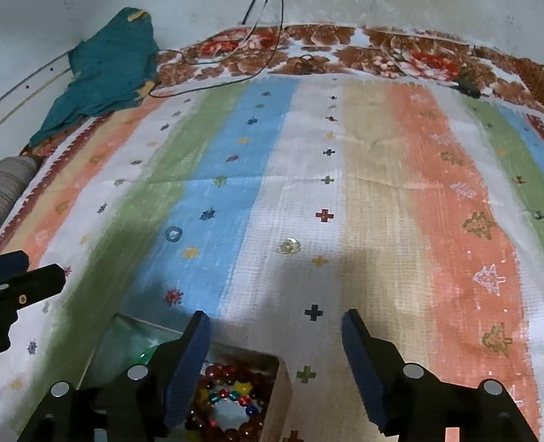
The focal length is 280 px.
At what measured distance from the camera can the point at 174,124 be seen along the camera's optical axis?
0.537 m

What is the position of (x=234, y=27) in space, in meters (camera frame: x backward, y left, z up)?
(-0.835, 0.139, 0.696)

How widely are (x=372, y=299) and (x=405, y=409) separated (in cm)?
18.9

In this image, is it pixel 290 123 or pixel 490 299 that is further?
pixel 290 123

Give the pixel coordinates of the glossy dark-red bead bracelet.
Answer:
(231, 432)

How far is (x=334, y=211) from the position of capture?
0.313 metres

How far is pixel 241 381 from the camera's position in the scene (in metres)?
0.200

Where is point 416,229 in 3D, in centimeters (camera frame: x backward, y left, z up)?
(-28.0, -15.7, -0.7)

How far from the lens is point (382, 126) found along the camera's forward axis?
0.433 metres

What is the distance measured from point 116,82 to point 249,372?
0.896 m

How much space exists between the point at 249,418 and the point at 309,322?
9.7cm

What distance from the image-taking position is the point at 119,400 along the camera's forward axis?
5.7cm

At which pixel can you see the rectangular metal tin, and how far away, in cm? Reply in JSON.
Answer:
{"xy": [270, 414], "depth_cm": 13.0}

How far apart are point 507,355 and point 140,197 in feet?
1.619

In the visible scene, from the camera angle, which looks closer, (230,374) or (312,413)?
(312,413)

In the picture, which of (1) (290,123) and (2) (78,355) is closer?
(2) (78,355)

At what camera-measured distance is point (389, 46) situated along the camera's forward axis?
2.187 ft

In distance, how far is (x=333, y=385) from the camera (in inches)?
7.48

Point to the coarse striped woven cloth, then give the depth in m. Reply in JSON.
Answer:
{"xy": [373, 188], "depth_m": 0.329}

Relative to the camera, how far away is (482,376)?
0.166 m
